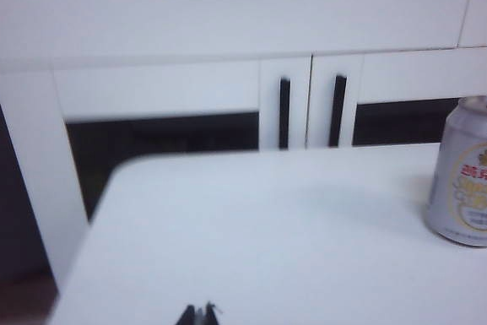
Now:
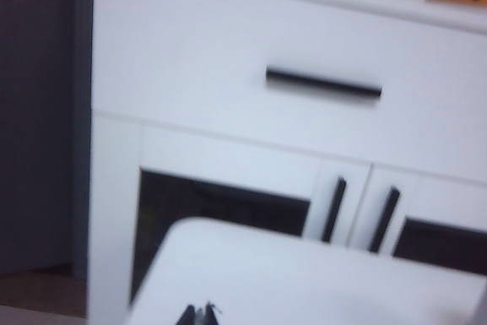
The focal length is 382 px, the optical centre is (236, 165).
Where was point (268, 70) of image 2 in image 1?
out of view
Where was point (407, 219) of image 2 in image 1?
[358, 105]
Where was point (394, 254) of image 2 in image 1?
[353, 143]
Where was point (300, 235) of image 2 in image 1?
[256, 148]
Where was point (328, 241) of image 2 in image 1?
[286, 146]
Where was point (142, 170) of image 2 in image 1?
[66, 122]
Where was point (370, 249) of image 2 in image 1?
[329, 144]
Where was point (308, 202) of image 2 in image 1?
[257, 112]
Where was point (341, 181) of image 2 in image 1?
[283, 81]
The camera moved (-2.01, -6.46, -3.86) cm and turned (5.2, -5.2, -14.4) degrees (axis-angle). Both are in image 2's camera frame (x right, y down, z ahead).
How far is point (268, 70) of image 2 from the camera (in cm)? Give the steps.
In image 1: out of view, so can't triangulate
Depth by eye ≈ 48.6 cm
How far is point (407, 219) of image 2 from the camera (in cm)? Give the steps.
In image 1: (358, 105)
Lens distortion: small
Corrected for the turn = (358, 105) rotated by (-5.2, 5.2, 14.4) degrees = (403, 176)
Shift in y = 176 − 219 = -43 px
Pixels from centre = 176 − 165 = 11 px
Depth = (focal length × move down − pixels from centre × move ahead) / shift = (382 × (-6.46) − 11 × (-3.86)) / (-43) = (-2467.72 − (-42.46)) / (-43) = -2425.26 / (-43) = 56.4 cm
